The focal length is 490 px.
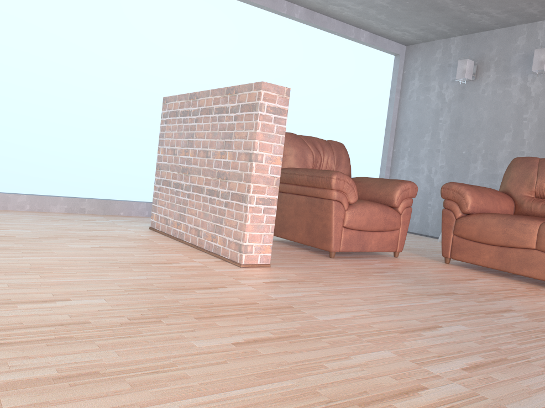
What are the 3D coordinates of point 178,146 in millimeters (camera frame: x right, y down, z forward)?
(-685, -420, 3579)

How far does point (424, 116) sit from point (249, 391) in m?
5.65

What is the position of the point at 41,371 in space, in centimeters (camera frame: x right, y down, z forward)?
(-57, 41, 120)

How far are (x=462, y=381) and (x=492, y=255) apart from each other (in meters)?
2.37

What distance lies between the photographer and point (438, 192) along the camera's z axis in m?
6.04

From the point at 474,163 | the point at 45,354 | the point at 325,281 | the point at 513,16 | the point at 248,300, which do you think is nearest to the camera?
the point at 45,354

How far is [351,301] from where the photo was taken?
2299 mm

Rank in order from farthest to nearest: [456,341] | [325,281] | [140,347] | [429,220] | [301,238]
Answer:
[429,220], [301,238], [325,281], [456,341], [140,347]

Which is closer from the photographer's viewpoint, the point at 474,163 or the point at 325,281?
the point at 325,281

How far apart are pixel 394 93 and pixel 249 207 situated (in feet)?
14.6

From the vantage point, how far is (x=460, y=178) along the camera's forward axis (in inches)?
228

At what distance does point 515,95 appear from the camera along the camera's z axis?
531 cm

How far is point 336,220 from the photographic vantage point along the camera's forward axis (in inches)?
136

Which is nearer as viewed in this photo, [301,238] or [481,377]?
[481,377]

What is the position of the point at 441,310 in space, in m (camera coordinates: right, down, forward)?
(0.80, 0.50, 2.33)

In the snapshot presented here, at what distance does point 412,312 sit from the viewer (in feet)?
7.26

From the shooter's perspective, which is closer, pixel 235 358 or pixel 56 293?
pixel 235 358

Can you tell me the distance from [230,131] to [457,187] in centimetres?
194

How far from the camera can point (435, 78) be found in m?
6.17

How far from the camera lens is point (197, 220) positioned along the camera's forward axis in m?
3.27

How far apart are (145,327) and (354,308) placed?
3.13ft

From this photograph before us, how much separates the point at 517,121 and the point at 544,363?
13.7 feet

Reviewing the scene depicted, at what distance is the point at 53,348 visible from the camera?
4.44 ft
